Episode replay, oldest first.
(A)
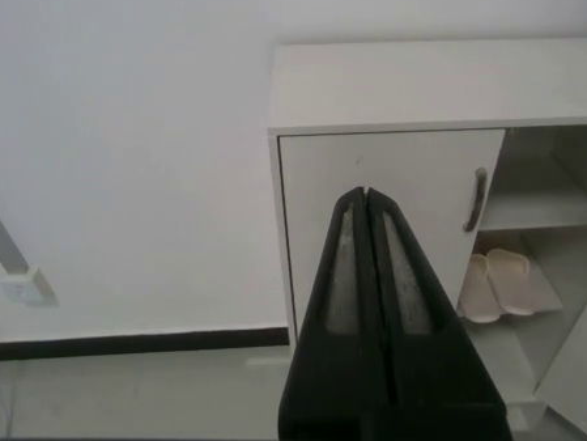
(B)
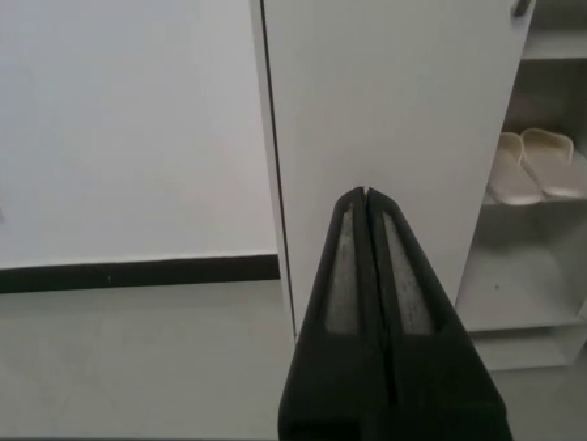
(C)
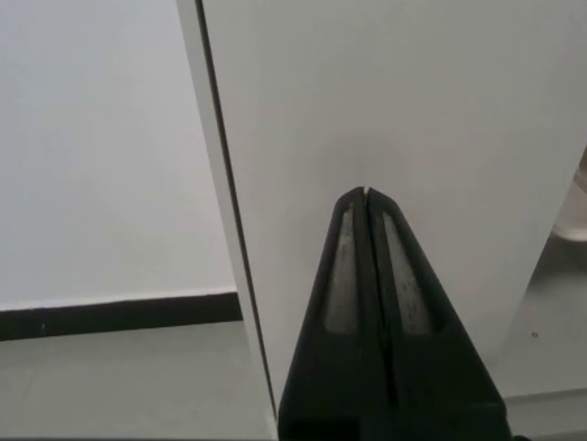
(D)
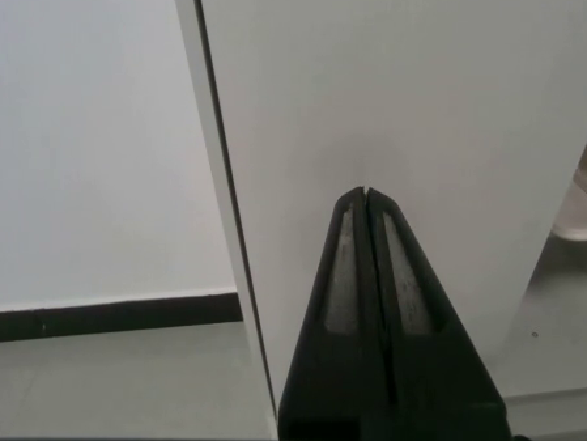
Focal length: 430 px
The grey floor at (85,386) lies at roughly 67.3 cm from the camera.
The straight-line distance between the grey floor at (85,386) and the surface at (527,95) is 70.3 cm.
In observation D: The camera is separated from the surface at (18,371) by 70.0 cm.
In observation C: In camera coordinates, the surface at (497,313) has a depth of 34.9 cm.
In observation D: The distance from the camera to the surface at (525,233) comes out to 30.1 cm.
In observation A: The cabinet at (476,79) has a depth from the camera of 47.9 cm.
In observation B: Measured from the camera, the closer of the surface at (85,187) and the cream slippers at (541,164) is the cream slippers at (541,164).
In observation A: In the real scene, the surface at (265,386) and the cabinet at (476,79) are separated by 79.6 cm, point to point.
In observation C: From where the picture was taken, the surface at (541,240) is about 30.4 cm away.
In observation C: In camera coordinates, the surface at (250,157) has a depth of 24.5 cm.
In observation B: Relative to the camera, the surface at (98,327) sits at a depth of 85.6 cm.
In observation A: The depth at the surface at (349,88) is 46.8 cm.
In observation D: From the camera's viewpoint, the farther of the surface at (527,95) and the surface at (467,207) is the surface at (467,207).
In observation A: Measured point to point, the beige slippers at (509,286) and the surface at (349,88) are 49.5 cm apart.
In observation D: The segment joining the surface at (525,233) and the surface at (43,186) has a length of 55.5 cm.
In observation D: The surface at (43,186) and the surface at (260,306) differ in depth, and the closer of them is the surface at (260,306).
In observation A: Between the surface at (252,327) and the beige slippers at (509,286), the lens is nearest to the beige slippers at (509,286).
